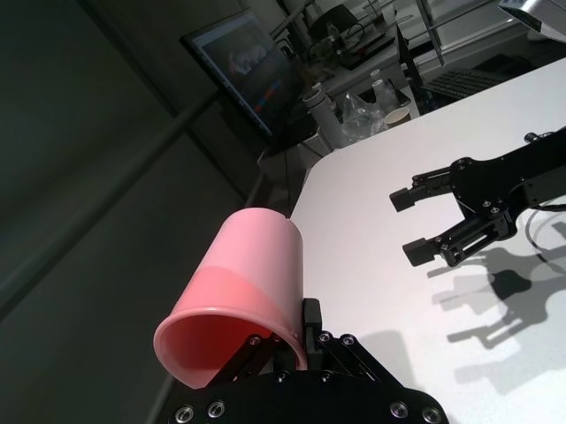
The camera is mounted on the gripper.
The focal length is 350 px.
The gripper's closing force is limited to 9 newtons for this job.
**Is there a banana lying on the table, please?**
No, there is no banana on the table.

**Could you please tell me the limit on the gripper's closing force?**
9 newtons

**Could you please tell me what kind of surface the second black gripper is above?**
A white tabletop

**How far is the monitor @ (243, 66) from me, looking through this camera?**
~43.6 inches

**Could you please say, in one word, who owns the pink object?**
Unknown

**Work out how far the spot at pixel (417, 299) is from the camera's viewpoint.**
~14.5 inches

